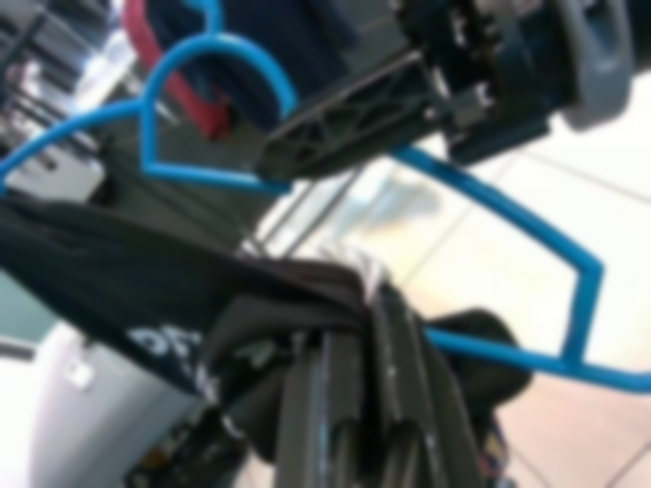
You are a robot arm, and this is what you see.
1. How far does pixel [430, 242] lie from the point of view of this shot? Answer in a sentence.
The scene depth at pixel [430, 242] is 106.5 centimeters.
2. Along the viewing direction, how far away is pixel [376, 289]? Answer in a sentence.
Seen from the camera, pixel [376, 289] lies at a depth of 9.2 centimeters.
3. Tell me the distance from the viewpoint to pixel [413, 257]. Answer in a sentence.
From the lens, pixel [413, 257] is about 106.6 centimeters away.
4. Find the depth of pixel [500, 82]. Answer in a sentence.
Pixel [500, 82] is at a depth of 11.4 centimeters.
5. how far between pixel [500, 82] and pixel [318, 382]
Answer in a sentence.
Pixel [500, 82] and pixel [318, 382] are 9.5 centimeters apart.
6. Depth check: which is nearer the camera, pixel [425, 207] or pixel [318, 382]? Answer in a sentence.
Looking at pixel [425, 207] and pixel [318, 382], what sits nearer the lens is pixel [318, 382].
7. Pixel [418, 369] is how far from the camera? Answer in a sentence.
The distance between the camera and pixel [418, 369] comes out to 7.2 centimeters.
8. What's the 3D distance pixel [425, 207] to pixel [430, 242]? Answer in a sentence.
The Euclidean distance from pixel [425, 207] to pixel [430, 242] measures 10.6 centimeters.
